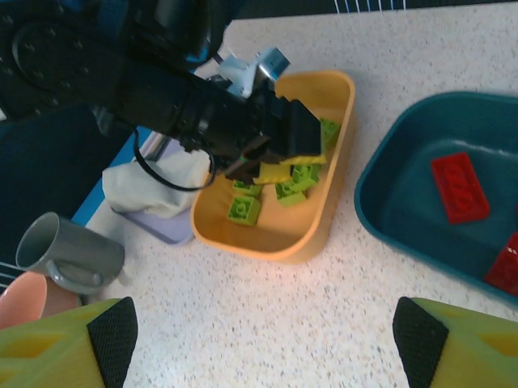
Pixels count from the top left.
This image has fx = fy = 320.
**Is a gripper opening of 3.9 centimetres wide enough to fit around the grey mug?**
no

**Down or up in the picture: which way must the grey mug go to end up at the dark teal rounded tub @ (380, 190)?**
up

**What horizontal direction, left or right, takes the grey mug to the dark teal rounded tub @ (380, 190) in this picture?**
right

